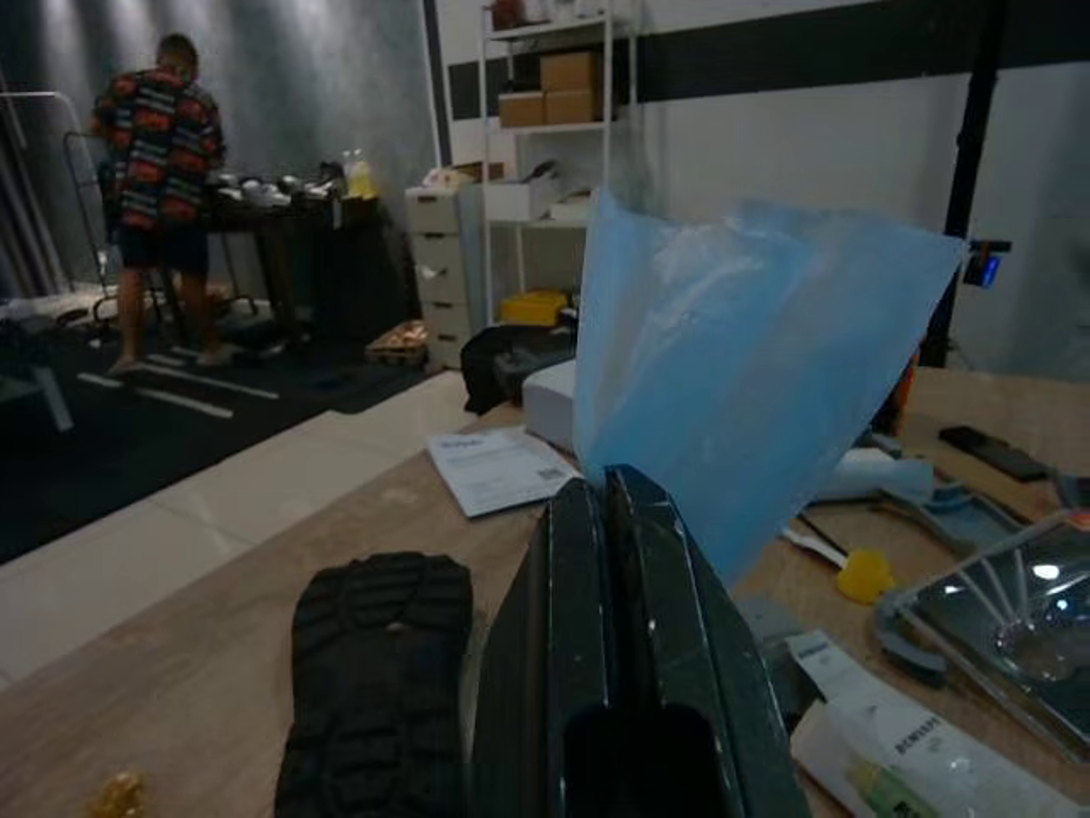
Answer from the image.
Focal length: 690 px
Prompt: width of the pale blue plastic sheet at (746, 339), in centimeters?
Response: 5.4cm

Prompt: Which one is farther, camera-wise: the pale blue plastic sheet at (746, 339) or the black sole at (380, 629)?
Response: the black sole

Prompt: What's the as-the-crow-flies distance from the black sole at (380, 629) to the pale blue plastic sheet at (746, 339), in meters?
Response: 0.289m

